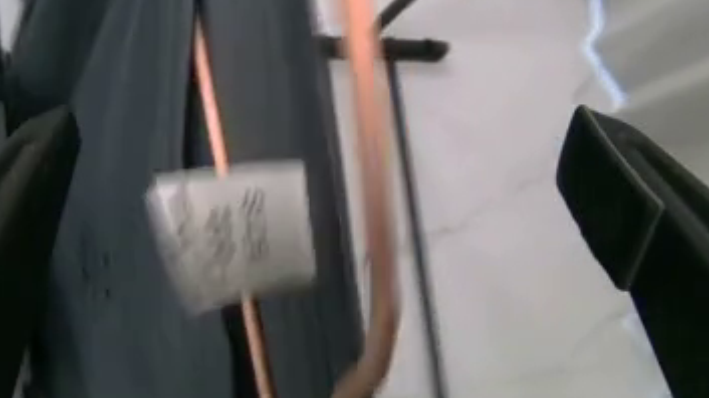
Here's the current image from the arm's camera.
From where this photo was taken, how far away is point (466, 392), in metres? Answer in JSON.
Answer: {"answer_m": 1.23}
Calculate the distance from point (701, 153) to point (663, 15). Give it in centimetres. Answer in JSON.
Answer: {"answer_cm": 29}
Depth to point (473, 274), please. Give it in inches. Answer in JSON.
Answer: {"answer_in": 50}
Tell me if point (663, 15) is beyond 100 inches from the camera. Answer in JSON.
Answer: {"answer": false}
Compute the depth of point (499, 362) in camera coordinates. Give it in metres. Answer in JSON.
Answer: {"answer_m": 1.27}
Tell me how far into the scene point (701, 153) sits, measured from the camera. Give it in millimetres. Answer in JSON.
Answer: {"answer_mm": 1351}
